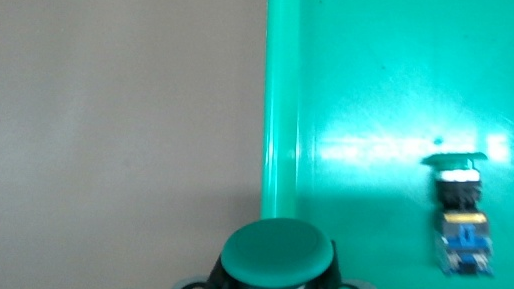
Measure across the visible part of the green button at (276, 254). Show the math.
Real span ≈ 3.7 cm
Edges: (222, 254), (332, 254)
Span in the image = 332 − 222 = 110 px
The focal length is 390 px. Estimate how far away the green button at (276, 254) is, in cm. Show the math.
Depth = focal length × real span / span in the image = 390 × 3.7 / 110 = 13.1 cm
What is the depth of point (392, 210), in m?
0.284
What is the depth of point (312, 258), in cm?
12.7
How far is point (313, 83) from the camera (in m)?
0.306
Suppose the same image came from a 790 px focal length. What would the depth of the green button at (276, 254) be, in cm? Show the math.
Depth = focal length × real span / span in the image = 790 × 3.7 / 110 = 26.6 cm
